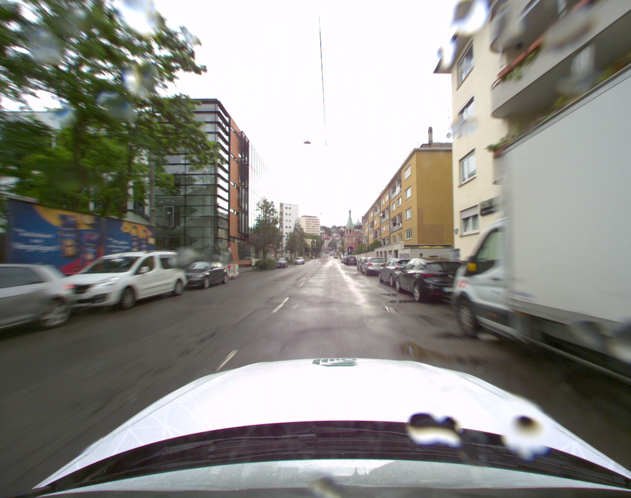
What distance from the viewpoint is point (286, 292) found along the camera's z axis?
10.9m

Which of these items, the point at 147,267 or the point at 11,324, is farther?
the point at 147,267

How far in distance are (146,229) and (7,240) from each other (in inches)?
266

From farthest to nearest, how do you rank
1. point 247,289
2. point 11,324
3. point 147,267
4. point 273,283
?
1. point 273,283
2. point 247,289
3. point 147,267
4. point 11,324

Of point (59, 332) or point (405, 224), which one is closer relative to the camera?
point (59, 332)

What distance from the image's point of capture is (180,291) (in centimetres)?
1124

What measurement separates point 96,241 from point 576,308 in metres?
16.2

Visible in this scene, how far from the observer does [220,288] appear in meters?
12.9

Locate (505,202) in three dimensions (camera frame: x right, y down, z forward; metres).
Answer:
(2.71, -0.65, 3.74)

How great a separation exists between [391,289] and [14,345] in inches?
425

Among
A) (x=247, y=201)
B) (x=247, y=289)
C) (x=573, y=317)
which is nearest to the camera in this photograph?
(x=573, y=317)

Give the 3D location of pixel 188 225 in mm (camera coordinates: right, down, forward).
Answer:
(-12696, -2335, 28240)

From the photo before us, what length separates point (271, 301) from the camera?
9.19m

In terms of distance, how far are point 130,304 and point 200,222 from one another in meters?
24.1

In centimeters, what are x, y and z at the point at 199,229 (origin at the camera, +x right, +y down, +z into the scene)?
(-1217, -200, 2967)

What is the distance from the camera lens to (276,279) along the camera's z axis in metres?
17.0

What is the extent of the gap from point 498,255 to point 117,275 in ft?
31.3

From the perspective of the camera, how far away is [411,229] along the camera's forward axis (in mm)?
35660

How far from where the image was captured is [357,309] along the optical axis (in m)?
7.67

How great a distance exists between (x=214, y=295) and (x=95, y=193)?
14.9 meters

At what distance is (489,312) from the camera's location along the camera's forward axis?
4.25 meters

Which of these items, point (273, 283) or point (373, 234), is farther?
point (373, 234)

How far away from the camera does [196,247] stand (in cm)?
2837
